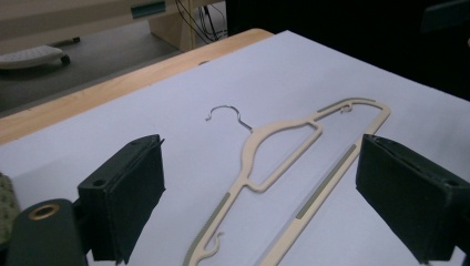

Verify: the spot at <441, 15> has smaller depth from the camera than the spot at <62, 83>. yes
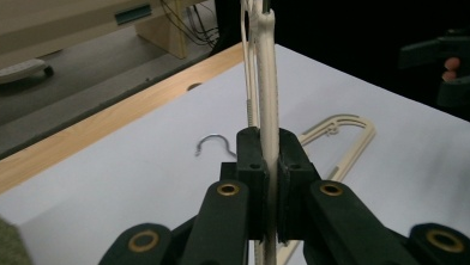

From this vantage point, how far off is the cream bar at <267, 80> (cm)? 8.4 cm
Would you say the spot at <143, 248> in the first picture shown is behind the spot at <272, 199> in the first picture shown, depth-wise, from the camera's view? no
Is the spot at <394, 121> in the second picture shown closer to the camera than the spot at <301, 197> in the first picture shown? no
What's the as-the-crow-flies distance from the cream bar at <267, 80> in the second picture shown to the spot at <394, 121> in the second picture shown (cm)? 47.1 cm
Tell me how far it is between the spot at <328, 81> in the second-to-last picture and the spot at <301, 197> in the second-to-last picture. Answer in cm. 27.1 cm
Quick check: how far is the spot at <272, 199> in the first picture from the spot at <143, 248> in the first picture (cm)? 14.4 cm
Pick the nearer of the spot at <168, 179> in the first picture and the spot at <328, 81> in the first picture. the spot at <168, 179> in the first picture
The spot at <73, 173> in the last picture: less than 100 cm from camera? yes
